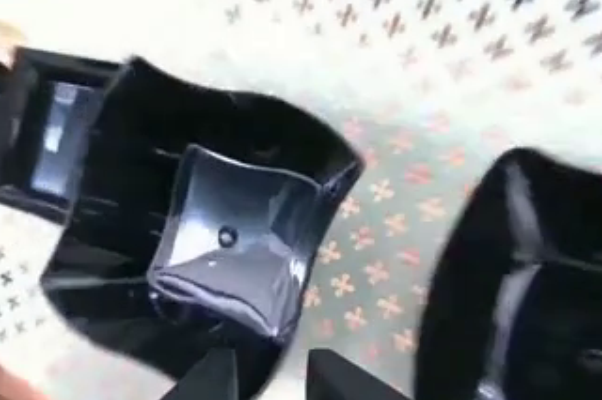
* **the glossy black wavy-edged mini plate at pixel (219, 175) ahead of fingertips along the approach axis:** 8.9 centimeters.
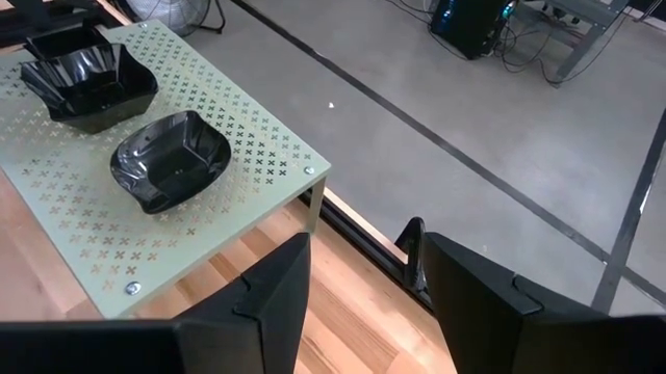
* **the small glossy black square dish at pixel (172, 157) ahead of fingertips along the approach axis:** 19.0 centimeters.
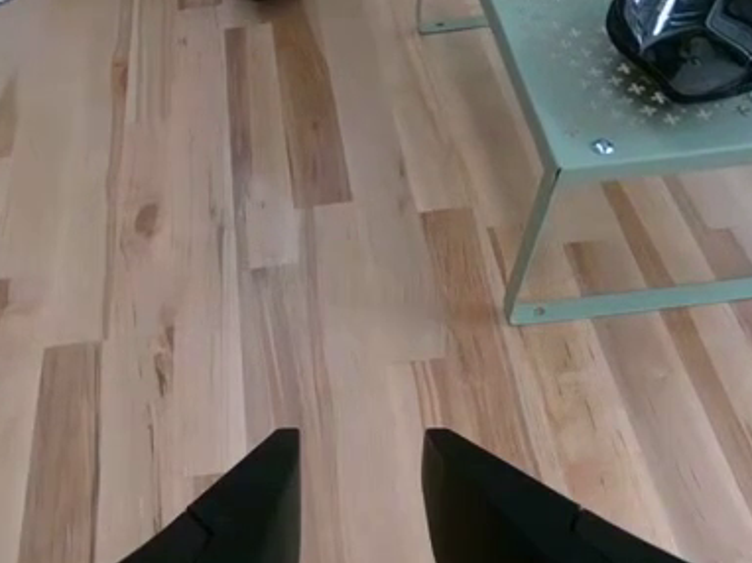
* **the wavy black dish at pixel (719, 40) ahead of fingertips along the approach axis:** 22.3 centimeters.
